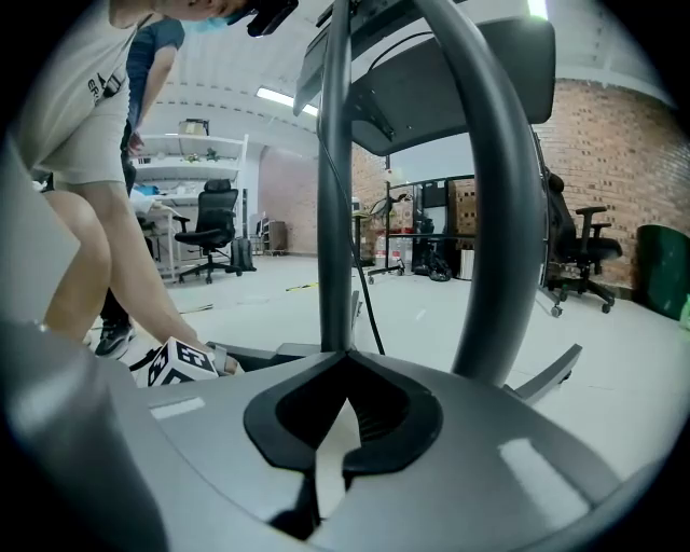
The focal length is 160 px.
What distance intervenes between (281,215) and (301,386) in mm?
5262

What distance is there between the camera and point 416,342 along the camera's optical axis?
47.9 centimetres

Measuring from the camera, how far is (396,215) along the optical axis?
69.17 inches

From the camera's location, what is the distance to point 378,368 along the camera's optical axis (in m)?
0.084

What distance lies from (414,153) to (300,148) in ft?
9.696

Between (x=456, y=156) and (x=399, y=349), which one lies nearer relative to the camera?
(x=399, y=349)

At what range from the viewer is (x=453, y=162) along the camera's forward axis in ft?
3.113

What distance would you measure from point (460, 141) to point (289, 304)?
1618 millimetres

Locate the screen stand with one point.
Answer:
(335, 216)

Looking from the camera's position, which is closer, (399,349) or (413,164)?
(399,349)

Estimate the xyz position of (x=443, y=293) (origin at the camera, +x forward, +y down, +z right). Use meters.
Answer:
(1.004, 0.135, 0.635)

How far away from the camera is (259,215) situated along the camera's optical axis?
560.7 centimetres

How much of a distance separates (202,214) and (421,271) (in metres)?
2.497

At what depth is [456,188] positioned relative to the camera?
5.124ft

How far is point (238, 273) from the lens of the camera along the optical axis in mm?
1564

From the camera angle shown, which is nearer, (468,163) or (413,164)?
(468,163)

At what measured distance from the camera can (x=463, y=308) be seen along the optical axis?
0.731 metres

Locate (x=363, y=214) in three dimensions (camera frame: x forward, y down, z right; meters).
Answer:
(2.010, -0.767, 0.187)
